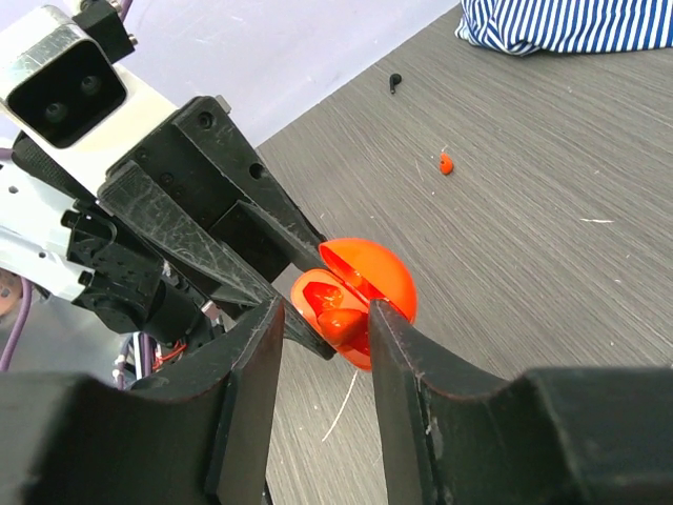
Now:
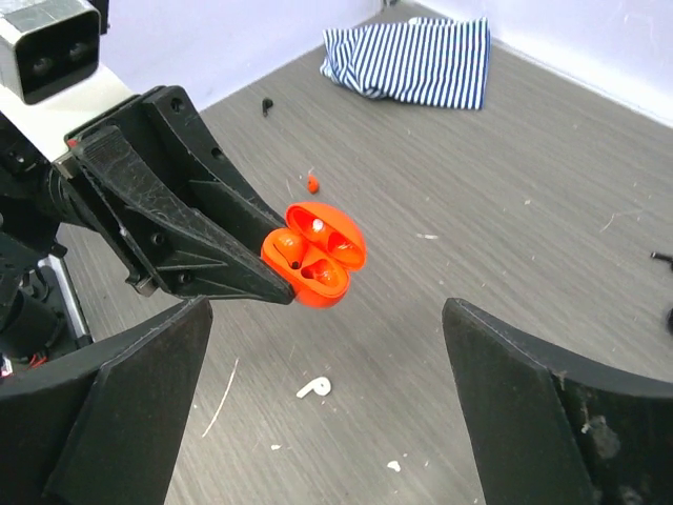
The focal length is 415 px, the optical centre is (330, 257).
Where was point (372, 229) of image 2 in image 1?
[520, 214]
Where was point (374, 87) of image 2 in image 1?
[523, 41]
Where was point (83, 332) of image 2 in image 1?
[217, 322]
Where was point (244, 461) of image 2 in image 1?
[364, 475]
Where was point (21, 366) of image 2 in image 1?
[167, 350]
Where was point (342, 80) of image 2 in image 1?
[481, 40]
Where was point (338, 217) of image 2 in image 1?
moved
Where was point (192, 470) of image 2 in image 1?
[311, 476]
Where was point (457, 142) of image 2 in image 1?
[643, 95]
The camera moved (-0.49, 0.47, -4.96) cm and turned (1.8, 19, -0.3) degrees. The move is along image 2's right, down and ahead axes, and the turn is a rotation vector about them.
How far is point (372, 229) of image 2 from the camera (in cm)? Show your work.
Same point in image 1: (520, 214)
Lens distortion: small
Corrected for the turn = (520, 214) rotated by (-1.8, -19, 0.3) degrees = (371, 231)
Parallax in y = 231 - 229 = 2 px, too small to triangulate
Depth by eye ≈ 48.6 cm
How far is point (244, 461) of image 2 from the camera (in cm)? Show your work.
Same point in image 1: (364, 475)
Lens distortion: small
Corrected for the turn = (364, 475) rotated by (-1.8, -19, 0.3) degrees = (222, 499)
Parallax in y = 499 - 461 = 38 px
Pixels from centre = 499 - 257 = 242 px
Depth = (focal length × move down - pixels from centre × move ahead) / parallax = (415 × 0.47 - 242 × (-4.96)) / 38 = (195.05 - (-1200.32)) / 38 = 1395.37 / 38 = 36.7 cm
